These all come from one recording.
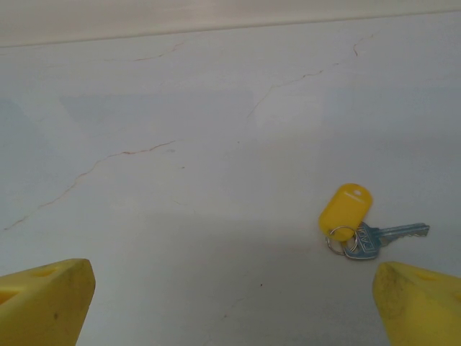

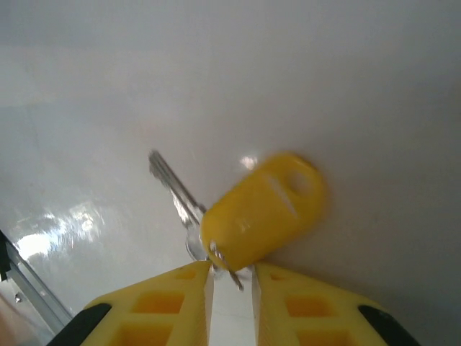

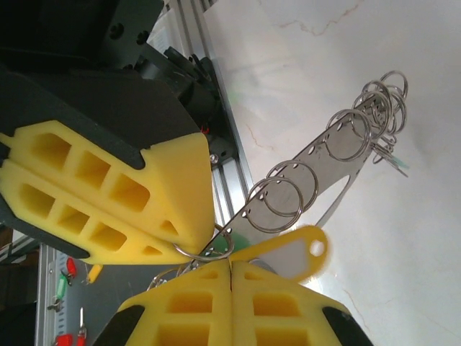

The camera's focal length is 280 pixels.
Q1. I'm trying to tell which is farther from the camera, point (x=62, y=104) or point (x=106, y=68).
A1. point (x=106, y=68)

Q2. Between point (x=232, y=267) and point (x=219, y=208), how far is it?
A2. About 31.7 cm, straight-line.

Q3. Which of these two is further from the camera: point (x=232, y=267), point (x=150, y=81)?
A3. Point (x=150, y=81), I'd say.

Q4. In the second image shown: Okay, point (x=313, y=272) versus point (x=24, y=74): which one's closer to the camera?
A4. Going with point (x=313, y=272).

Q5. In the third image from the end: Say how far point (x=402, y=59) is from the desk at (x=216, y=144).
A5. About 20.5 cm apart.

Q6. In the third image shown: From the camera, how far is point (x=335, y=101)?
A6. About 33.9 cm.

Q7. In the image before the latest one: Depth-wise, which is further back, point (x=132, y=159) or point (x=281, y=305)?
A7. point (x=132, y=159)

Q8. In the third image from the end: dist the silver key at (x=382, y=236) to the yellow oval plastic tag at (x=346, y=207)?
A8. My estimate is 2.6 cm.

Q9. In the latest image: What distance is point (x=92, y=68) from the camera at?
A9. 10.2 cm.

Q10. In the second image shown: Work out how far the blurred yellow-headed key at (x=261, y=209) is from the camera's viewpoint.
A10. 7.6 cm.

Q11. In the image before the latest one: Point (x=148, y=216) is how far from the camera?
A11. About 12.1 cm.

